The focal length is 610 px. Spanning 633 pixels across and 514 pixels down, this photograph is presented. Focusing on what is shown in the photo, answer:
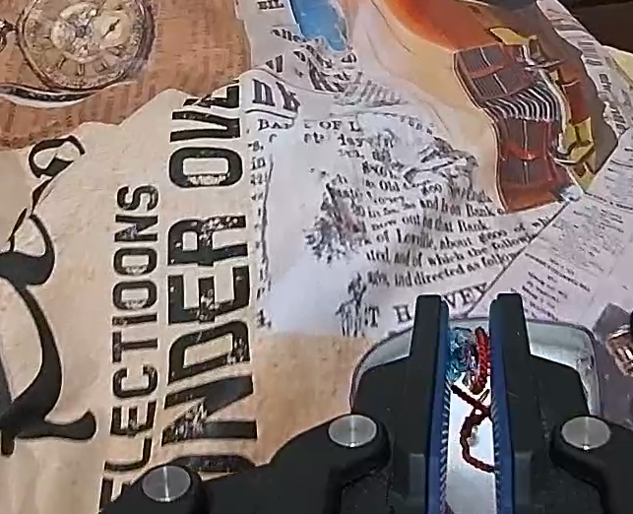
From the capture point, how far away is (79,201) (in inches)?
12.14

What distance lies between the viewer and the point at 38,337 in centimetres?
26.1

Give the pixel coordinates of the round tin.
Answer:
[561,355]

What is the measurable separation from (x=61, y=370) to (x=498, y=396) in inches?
8.78

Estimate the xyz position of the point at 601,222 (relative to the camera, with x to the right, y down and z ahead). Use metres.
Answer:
(0.160, -0.017, 0.316)

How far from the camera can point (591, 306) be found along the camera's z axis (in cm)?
27.5

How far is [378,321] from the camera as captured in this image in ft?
0.94

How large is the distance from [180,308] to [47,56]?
12.16 inches

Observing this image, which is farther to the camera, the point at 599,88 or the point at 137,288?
the point at 599,88

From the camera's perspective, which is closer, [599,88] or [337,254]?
[337,254]

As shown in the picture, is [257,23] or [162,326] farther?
[257,23]

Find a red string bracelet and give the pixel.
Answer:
(473, 395)

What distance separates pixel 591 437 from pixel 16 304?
0.26 m

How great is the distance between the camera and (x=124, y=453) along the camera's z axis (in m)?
0.24

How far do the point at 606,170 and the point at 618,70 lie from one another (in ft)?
0.55

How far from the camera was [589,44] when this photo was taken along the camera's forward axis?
498 mm

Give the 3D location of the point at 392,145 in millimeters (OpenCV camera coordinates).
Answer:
(45, -66, 355)

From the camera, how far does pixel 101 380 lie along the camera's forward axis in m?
0.27

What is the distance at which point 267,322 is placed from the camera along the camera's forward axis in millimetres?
263
